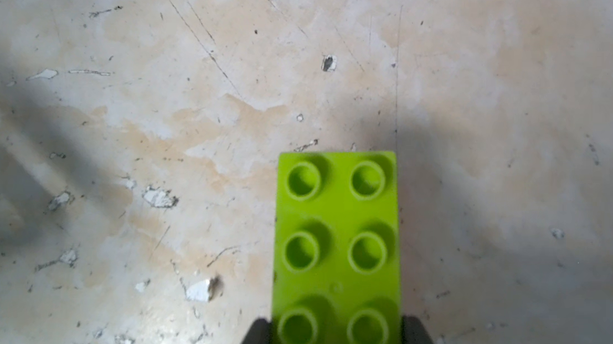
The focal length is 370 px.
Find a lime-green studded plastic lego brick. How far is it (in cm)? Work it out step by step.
Location: (336, 279)
Edges: (272, 302), (399, 300)
Apparent span = sqrt((399 - 272)^2 + (302 - 300)^2) = 127 px
Physical span ≈ 2.8 cm
Distance from the camera = focal length * physical span / apparent span = 370 * 2.8 / 127 = 8.2 cm
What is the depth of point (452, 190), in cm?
13.1
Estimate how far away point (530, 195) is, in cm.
12.8
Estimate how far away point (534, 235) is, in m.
0.12
